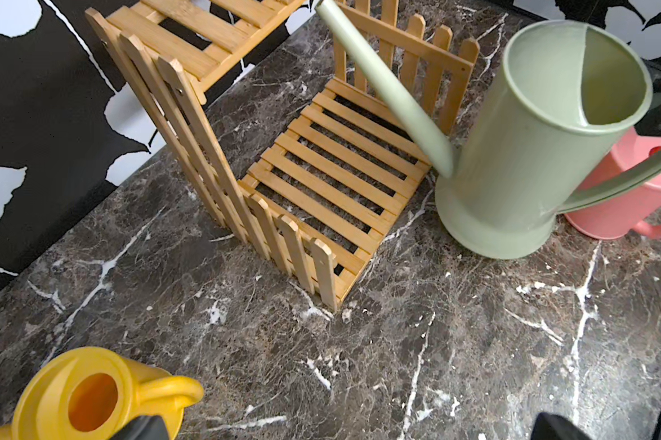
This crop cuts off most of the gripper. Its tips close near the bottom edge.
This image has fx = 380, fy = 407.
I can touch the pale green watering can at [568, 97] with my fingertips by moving 7.7 inches right, 1.0 inches up and 11.1 inches forward.
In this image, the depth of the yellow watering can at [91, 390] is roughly 12.9 inches.
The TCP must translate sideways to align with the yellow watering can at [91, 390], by 8.7 inches left.
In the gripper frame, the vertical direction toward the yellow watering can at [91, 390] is down.
